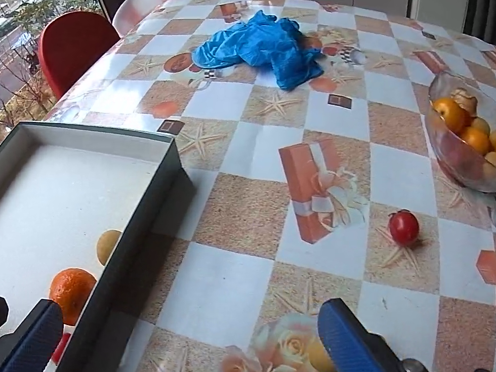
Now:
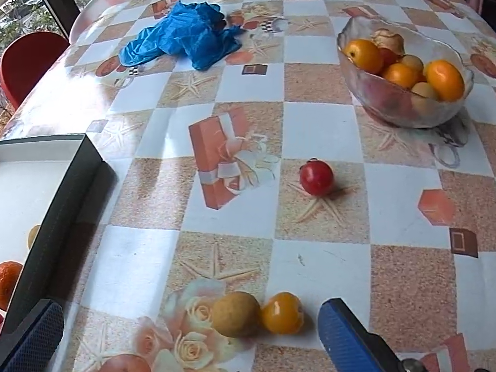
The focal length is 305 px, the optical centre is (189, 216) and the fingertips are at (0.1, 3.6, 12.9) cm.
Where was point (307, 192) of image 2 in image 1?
[393, 239]
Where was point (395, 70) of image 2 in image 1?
[471, 134]
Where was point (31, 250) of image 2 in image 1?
[109, 260]
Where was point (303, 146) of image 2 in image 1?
[388, 191]
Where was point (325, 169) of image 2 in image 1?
[413, 221]
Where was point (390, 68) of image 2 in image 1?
[467, 130]
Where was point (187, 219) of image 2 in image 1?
[282, 249]
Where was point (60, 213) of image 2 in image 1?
[141, 221]
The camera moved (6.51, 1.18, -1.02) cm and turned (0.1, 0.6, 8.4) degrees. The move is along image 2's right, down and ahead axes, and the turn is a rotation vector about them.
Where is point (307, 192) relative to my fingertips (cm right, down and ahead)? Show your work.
In image 1: (393, 239)
Lens distortion: too large to triangulate
Depth ≈ 19.5 cm
Right of the camera ≈ 7.9 cm
Down from the camera ≈ -1.6 cm
From the fingertips = (right, down, depth) − fingertips = (7.9, -1.6, 19.5) − (0.1, 3.6, 12.9) = (7.8, -5.2, 6.6) cm
Between the fingers? no
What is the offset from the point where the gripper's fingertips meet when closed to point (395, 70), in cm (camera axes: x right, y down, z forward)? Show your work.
In image 1: (471, 134)
Lens distortion: too large to triangulate
Depth ≈ 18.2 cm
Right of the camera ≈ 16.5 cm
Down from the camera ≈ -11.7 cm
From the fingertips = (right, down, depth) − fingertips = (16.5, -11.7, 18.2) − (0.1, 3.6, 12.9) = (16.4, -15.3, 5.3) cm
Between the fingers? no
